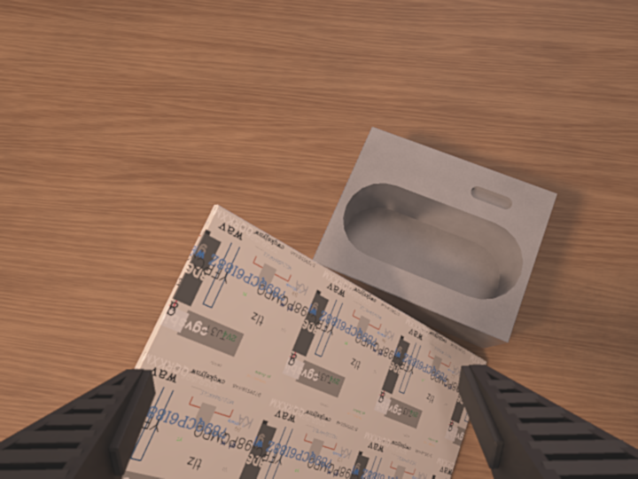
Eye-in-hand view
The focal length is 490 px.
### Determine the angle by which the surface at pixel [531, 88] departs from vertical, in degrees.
90

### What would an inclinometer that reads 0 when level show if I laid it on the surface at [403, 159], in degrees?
0

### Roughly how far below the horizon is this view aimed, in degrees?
74

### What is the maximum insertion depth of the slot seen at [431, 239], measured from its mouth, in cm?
5

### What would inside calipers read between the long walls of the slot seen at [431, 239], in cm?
5

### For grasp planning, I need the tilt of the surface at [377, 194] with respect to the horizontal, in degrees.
90

